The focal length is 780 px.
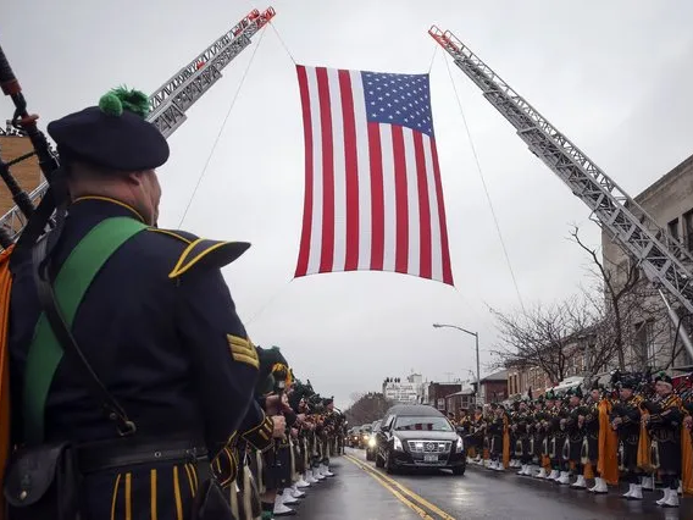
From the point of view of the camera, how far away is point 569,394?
20.1 meters

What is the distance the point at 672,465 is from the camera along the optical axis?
13.6 metres

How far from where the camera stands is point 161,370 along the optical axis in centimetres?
230

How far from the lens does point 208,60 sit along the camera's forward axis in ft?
97.8

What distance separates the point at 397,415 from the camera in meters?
22.2

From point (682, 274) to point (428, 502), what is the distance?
14.7 meters

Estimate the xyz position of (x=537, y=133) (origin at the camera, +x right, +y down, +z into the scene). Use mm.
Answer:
(6637, -4391, 27026)

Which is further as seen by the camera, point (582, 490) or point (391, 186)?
point (582, 490)

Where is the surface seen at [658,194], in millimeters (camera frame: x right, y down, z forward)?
(14047, -2943, 35056)

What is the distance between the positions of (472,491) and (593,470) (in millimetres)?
4098

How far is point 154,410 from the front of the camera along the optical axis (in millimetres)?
2291

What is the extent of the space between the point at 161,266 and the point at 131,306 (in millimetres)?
151

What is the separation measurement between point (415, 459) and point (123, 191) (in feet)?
59.6

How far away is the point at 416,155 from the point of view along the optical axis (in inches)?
502

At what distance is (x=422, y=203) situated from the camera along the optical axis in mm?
12317

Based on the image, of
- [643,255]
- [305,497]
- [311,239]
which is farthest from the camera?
[643,255]

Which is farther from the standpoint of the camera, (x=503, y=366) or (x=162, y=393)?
(x=503, y=366)

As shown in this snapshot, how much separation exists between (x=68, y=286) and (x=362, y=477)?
701 inches

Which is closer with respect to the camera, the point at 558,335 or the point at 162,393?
the point at 162,393

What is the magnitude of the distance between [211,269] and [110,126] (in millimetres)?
597

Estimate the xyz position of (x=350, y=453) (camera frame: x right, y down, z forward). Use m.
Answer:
(0.25, 11.61, 46.66)

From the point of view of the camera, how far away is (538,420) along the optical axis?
20771mm

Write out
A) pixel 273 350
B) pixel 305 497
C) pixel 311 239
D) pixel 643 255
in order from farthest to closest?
1. pixel 643 255
2. pixel 305 497
3. pixel 311 239
4. pixel 273 350
